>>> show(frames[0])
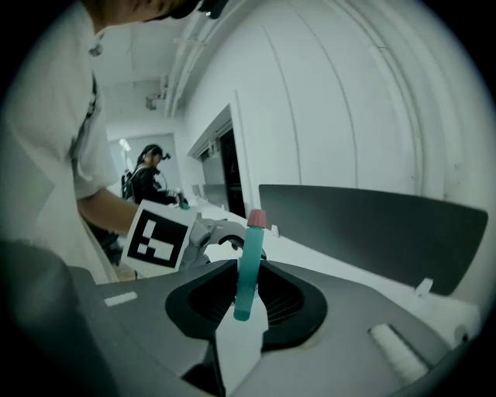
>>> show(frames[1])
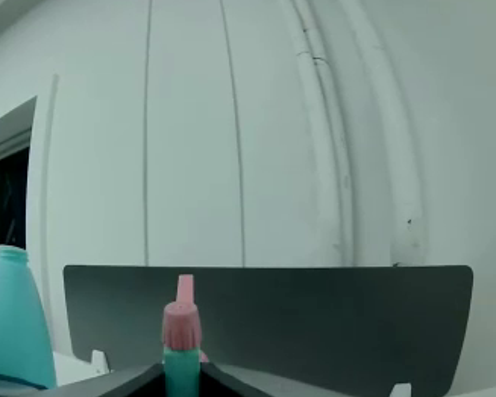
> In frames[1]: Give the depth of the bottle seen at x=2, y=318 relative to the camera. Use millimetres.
69 millimeters
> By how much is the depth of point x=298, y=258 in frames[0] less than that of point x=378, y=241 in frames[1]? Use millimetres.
221 millimeters
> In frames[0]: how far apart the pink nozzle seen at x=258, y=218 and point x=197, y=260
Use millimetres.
104 millimeters
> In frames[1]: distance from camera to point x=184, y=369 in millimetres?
79 millimeters
